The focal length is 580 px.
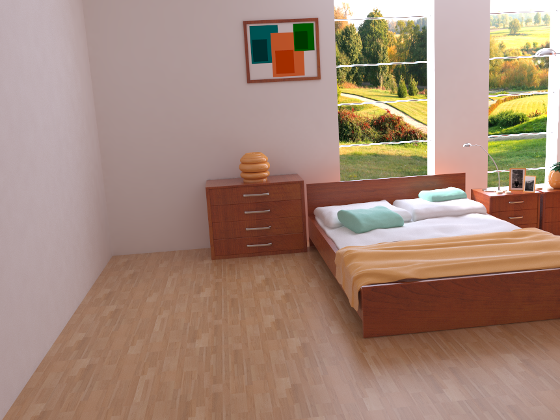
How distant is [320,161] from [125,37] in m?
1.97

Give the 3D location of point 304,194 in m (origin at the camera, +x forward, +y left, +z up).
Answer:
(4.82, -0.20, 0.13)

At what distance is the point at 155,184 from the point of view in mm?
5091

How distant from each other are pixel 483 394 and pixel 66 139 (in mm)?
3035

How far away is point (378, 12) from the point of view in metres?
7.03

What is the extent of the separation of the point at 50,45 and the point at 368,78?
4336 millimetres

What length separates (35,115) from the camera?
334 cm

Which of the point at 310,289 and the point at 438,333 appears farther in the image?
the point at 310,289

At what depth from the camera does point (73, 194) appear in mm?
4017

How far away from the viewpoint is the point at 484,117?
5.27 m

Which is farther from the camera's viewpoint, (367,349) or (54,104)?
(54,104)

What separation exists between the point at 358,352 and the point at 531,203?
8.33 feet

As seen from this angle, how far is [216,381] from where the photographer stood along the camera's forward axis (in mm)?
2778

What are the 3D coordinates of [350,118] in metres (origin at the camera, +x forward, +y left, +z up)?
(7.25, -0.89, 1.15)

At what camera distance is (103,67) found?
4857 millimetres

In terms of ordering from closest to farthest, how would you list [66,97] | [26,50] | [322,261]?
1. [26,50]
2. [66,97]
3. [322,261]

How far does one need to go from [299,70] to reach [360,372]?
3.01 m

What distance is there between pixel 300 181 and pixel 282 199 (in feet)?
0.70

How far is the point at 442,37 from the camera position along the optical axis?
16.7ft

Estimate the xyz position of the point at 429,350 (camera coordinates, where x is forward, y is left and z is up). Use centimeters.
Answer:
(296, -77, -73)

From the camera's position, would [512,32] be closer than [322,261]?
No

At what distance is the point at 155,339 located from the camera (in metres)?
3.31

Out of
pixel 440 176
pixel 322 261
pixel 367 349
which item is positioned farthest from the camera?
pixel 440 176
